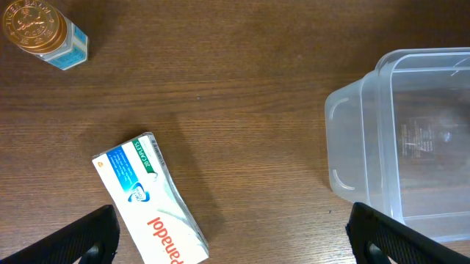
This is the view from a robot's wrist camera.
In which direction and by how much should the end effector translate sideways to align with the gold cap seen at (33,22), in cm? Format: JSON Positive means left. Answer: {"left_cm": 15}
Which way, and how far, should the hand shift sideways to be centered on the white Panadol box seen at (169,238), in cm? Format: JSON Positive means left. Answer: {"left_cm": 5}
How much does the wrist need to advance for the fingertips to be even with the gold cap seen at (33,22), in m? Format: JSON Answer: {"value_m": 0.12}
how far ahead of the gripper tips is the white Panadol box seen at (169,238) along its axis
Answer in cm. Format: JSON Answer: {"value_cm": 7}
